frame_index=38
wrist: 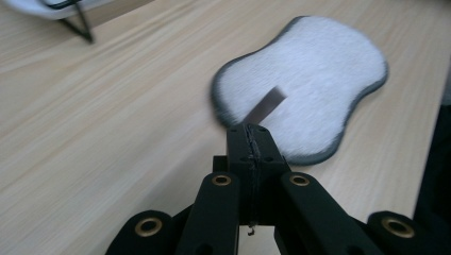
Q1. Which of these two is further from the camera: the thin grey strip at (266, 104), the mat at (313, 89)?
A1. the mat

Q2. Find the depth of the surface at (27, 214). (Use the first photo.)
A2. 0.115 metres

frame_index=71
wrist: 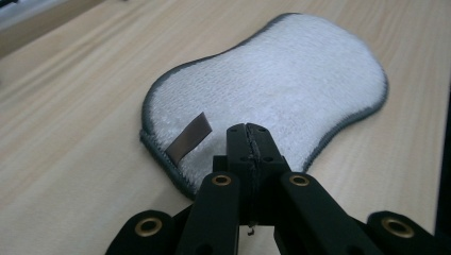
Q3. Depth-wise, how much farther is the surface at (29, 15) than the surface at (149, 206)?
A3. 0.022 metres

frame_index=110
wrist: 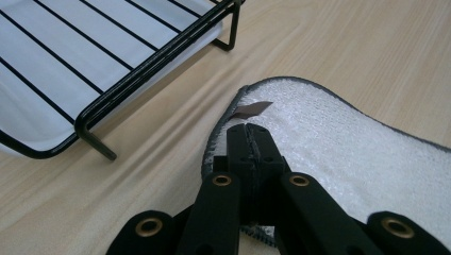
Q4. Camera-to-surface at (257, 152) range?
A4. 0.084 metres

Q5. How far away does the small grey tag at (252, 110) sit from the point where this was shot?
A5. 0.132 metres

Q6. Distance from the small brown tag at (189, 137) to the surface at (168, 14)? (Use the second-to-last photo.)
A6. 0.122 metres

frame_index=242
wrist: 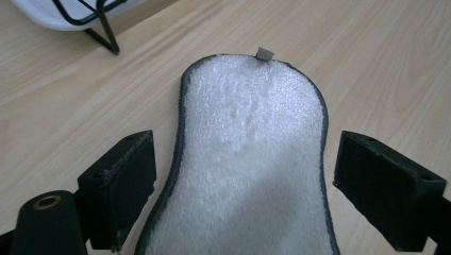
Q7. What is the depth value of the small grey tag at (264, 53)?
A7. 0.173 metres

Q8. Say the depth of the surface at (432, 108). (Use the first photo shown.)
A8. 0.206 metres

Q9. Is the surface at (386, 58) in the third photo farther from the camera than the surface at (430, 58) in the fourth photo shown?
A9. nope

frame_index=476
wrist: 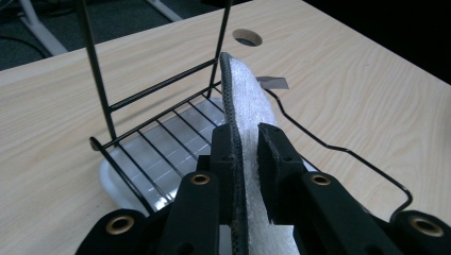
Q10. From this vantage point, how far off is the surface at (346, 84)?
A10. 0.348 metres

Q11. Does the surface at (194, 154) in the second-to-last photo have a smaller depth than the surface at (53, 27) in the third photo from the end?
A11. yep

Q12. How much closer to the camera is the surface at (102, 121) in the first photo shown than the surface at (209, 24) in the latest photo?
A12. 0.223 metres

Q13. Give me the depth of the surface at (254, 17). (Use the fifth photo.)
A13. 0.417 metres

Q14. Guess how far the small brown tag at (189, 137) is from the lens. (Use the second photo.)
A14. 0.108 metres

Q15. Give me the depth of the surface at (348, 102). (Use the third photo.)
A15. 0.154 metres

